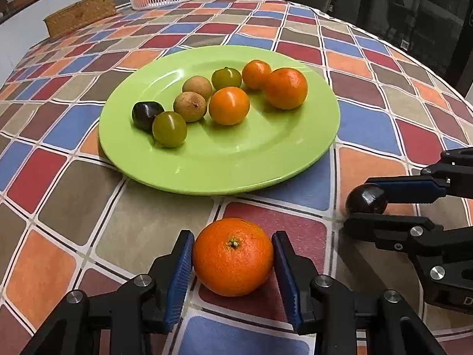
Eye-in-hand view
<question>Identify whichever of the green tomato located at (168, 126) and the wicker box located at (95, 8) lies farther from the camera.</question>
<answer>wicker box</answer>
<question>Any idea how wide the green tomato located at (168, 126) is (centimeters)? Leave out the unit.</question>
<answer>2.6</answer>
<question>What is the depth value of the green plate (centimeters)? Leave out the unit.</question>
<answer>16.7</answer>
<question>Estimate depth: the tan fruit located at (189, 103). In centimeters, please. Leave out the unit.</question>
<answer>18.3</answer>
